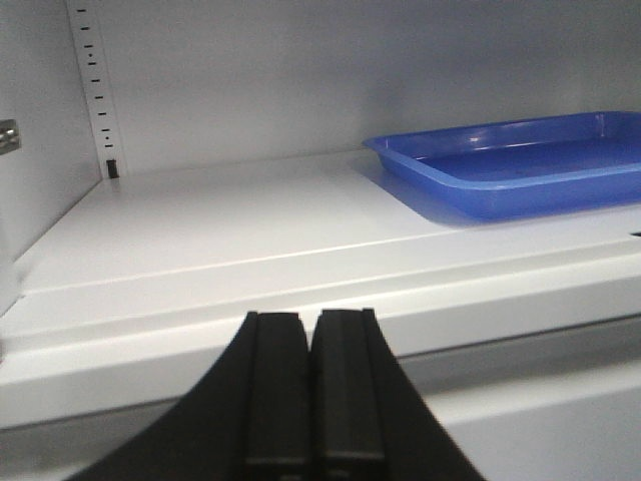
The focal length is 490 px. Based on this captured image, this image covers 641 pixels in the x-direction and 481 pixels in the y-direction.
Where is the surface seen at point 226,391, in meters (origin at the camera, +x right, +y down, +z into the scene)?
(-0.014, 0.029, 0.083)

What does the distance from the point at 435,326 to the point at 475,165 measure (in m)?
0.299

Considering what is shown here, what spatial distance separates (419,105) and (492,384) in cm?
47.5

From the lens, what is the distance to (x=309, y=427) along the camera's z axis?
0.077 m

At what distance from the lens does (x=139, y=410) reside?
243mm

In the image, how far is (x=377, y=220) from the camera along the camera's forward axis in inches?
14.83

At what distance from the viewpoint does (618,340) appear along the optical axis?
0.924 feet

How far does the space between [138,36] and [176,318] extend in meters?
0.452

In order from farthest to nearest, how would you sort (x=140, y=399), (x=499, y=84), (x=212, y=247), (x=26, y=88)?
(x=499, y=84), (x=26, y=88), (x=212, y=247), (x=140, y=399)

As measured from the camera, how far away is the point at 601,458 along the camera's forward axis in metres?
0.298

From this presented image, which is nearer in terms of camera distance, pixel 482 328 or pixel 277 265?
pixel 482 328

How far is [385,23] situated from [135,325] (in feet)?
1.736

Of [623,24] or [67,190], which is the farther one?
[623,24]

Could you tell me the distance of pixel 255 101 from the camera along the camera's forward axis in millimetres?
643

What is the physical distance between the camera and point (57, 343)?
25.0cm

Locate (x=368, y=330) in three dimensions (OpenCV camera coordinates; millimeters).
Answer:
(13, 23, 104)

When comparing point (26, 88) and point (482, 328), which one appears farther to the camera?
point (26, 88)

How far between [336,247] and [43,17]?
38.7 cm

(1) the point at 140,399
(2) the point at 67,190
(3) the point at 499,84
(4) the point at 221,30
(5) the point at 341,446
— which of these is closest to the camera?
(5) the point at 341,446

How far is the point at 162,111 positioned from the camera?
62.6 cm

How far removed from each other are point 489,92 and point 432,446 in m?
0.698

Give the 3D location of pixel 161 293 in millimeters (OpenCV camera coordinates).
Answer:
(-86, 43, 289)

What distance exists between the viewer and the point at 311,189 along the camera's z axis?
485 mm
